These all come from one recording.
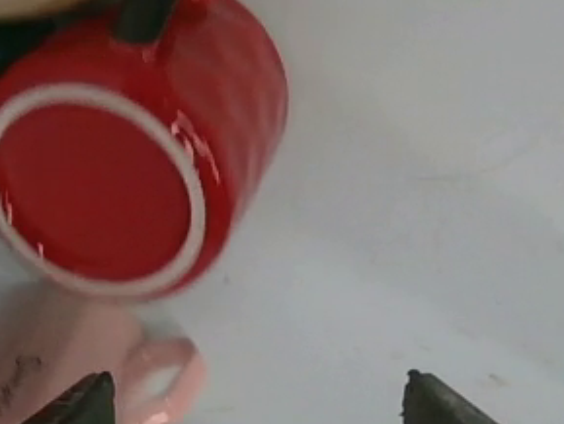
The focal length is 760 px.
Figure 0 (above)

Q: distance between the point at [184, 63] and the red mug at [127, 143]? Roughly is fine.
Approximately 3 centimetres
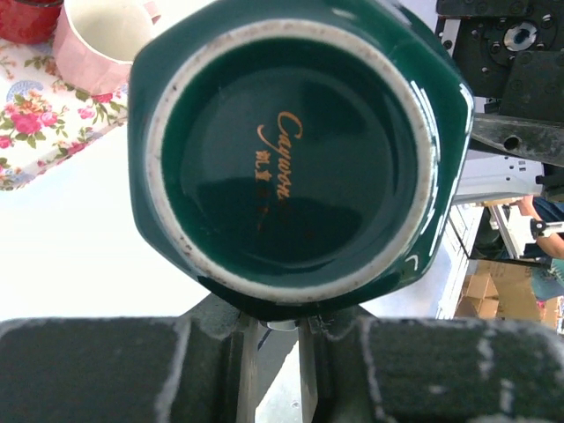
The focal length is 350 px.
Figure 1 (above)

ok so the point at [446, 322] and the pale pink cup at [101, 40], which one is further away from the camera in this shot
The pale pink cup at [101, 40]
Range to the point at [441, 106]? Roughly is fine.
Approximately 6 centimetres
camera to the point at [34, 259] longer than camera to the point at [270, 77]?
Yes
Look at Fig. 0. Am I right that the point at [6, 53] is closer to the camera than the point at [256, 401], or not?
Yes
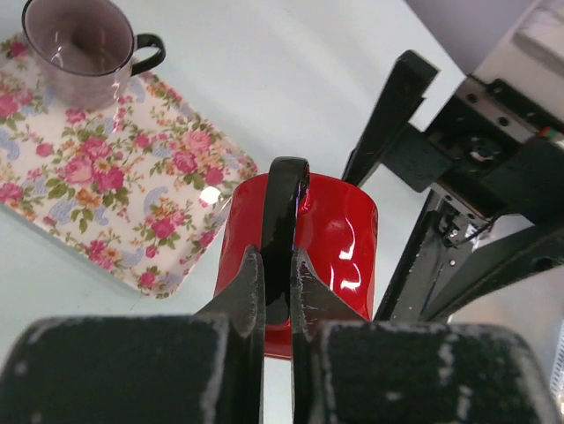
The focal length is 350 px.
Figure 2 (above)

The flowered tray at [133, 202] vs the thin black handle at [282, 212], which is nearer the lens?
The thin black handle
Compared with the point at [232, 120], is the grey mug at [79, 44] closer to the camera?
Yes
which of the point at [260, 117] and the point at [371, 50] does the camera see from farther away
The point at [371, 50]
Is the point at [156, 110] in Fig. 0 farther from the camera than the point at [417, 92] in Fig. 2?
Yes
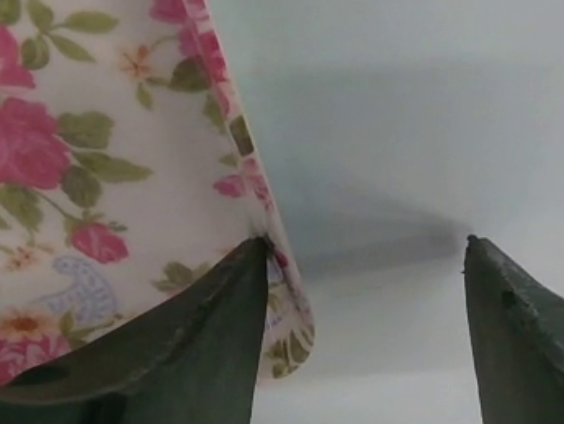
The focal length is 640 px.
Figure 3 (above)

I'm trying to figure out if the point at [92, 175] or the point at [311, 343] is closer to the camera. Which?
The point at [92, 175]
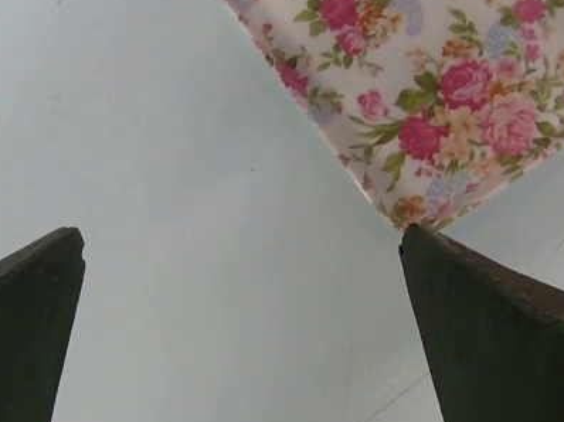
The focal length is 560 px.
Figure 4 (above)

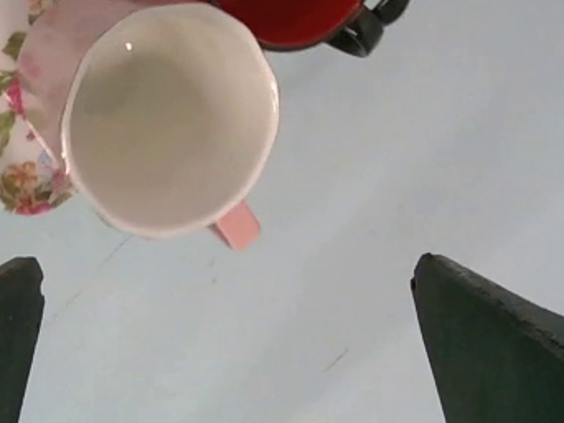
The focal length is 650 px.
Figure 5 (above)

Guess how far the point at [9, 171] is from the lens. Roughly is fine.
Approximately 31 centimetres
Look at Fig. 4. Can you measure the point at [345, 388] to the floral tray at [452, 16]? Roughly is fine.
Approximately 23 centimetres
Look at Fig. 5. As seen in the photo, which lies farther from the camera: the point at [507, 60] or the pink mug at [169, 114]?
The point at [507, 60]
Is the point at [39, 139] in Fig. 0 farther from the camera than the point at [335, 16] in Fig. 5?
No
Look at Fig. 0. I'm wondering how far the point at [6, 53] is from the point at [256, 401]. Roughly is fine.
Approximately 20 centimetres
